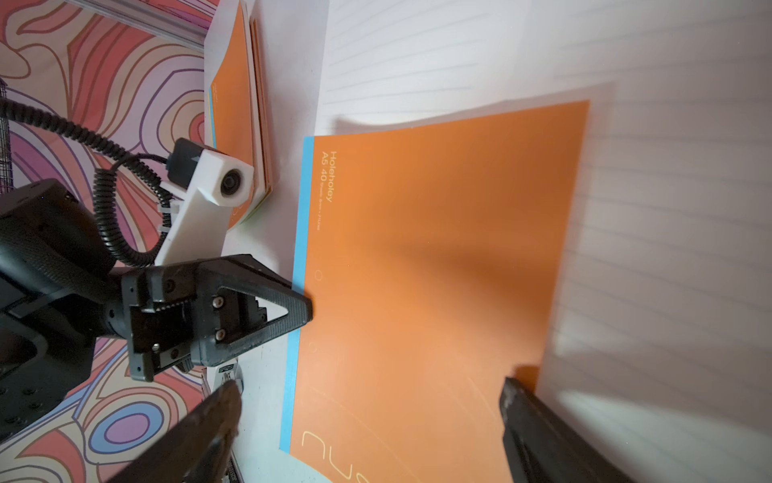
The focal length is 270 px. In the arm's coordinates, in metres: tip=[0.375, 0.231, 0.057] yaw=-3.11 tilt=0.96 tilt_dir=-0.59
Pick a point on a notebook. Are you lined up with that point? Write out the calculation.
Notebook: pixel (655, 376)
Spot straight below the gripper: (443, 366)
Offset right in the image ≈ 0.067 m
Offset up in the image ≈ 0.017 m (measured parallel to the ground, though from here the point appears below the landing spot)
Image right, in the arm's axes = (cos(yaw), sin(yaw)) = (cos(-3.11), sin(-3.11)) = (-1.000, -0.032)
Image up, in the arm's axes = (-sin(yaw), cos(yaw)) = (0.032, -1.000)
Move = offset right * image right + offset up * image up = 0.067 * (-1.000, -0.032) + 0.017 * (0.032, -1.000) = (-0.066, -0.019) m
New position = tip + move = (0.375, 0.231) + (-0.066, -0.019) = (0.309, 0.212) m
Distance to move = sqrt((-0.066)^2 + (-0.019)^2) = 0.069 m
Lined up (within 0.02 m)? 0.069 >= 0.02, so no
